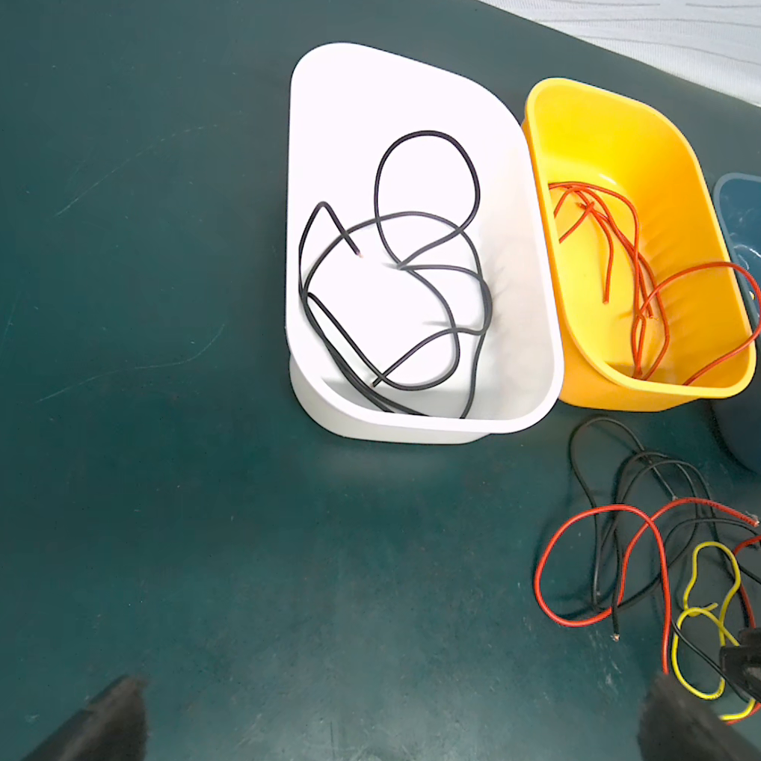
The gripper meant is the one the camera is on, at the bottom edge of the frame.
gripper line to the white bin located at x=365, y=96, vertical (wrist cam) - up 123 mm
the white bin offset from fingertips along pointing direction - 344 mm
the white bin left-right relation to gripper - left
